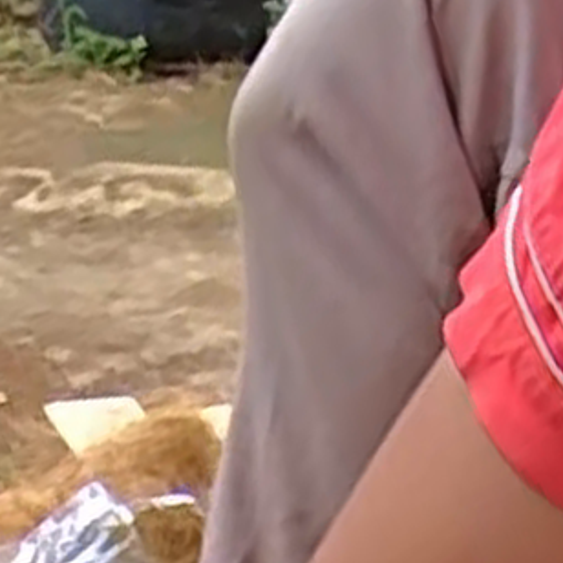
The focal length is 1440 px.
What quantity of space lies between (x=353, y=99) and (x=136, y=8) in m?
1.44

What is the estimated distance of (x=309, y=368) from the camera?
1.561 feet

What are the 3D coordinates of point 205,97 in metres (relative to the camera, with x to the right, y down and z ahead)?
(-0.092, -0.221, 1.769)

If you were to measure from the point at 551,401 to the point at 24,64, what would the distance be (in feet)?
5.28

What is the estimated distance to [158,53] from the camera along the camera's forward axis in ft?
6.18

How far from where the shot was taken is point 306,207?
0.47 m

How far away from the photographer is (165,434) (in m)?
0.87

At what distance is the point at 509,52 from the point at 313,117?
64mm

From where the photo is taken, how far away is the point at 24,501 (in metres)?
0.80

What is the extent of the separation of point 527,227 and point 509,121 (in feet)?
0.37

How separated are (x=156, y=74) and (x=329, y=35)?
56.43 inches

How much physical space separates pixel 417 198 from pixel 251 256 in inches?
2.75

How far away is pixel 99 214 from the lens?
1.44m

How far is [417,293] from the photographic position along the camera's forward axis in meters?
0.45

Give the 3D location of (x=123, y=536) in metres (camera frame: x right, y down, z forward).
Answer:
(-0.083, 0.133, 0.747)

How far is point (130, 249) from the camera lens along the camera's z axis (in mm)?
1388

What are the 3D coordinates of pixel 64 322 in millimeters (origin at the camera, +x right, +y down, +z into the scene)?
(-186, 35, 1234)

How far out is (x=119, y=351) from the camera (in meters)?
1.20
